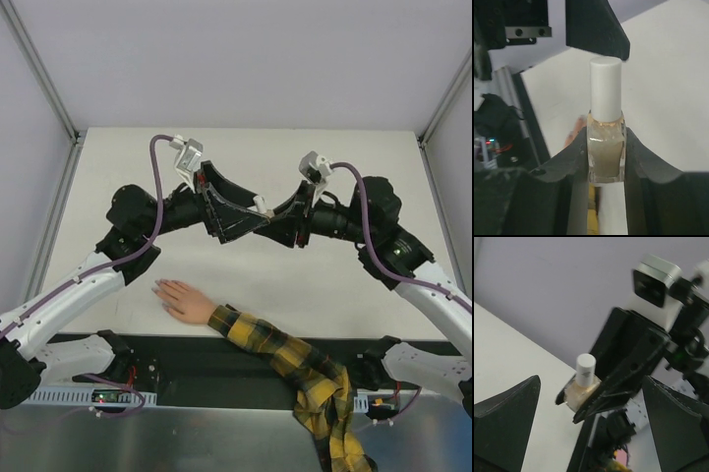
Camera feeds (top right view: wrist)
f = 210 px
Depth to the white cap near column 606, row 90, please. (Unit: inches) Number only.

4

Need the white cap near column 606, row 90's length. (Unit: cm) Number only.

3

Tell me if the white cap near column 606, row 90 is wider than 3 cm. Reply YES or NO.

NO

